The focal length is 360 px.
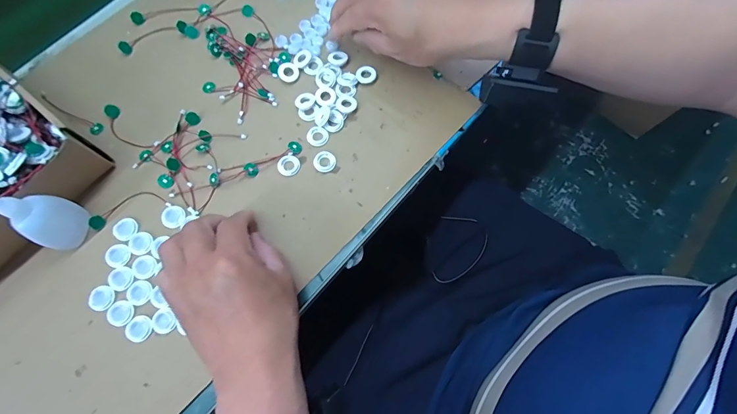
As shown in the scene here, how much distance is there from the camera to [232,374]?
10.51 inches

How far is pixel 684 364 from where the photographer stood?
0.25 m

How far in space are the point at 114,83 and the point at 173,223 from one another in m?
0.20

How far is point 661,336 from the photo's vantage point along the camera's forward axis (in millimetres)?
309

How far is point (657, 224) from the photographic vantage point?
1.08 metres

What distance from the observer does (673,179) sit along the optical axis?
3.715 ft

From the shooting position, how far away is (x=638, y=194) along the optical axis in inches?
44.22

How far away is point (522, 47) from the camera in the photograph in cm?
32.3

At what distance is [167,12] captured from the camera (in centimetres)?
45.0

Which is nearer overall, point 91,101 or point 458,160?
point 91,101

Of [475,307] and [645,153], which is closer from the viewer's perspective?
[475,307]

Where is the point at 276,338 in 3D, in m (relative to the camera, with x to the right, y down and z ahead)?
(-0.069, 0.098, 0.271)

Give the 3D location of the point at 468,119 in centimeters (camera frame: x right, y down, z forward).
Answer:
(11.0, -9.7, 40.1)

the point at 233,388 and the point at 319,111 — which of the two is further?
the point at 319,111

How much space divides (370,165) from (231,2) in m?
0.28

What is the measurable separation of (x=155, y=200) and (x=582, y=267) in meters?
0.51

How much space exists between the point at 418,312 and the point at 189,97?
0.38m

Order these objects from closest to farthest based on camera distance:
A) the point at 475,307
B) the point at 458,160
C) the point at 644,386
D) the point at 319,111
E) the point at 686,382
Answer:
the point at 686,382 < the point at 644,386 < the point at 319,111 < the point at 475,307 < the point at 458,160

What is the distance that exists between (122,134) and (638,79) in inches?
20.24

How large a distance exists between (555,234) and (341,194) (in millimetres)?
331

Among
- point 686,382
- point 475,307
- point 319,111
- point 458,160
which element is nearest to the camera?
point 686,382

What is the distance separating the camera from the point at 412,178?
1.261 ft

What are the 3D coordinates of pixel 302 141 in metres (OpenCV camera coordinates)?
(-0.072, -0.071, 0.397)
